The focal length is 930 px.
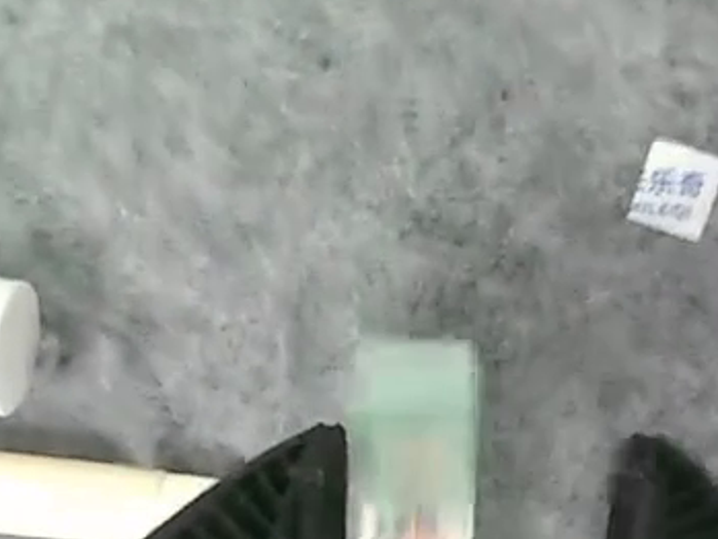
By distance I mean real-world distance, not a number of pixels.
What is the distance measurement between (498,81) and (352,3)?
2.5 centimetres

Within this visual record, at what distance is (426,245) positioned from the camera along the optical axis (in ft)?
0.486

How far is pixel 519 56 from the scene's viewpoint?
0.142m

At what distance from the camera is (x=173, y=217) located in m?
0.148

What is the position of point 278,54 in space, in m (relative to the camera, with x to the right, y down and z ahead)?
(-0.012, -0.032, 0.142)

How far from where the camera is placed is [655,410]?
0.154m

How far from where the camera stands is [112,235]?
0.487ft

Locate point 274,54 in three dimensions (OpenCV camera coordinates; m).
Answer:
(-0.013, -0.032, 0.142)

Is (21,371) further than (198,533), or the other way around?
(21,371)

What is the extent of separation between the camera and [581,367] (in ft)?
0.500

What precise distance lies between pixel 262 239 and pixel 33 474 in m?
0.053

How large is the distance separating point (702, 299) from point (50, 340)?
10.6 centimetres

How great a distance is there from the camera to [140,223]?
148mm

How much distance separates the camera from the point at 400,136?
145 millimetres

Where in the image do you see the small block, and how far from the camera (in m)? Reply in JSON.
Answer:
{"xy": [412, 535], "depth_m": 0.131}

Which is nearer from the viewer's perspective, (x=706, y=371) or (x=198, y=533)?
(x=198, y=533)
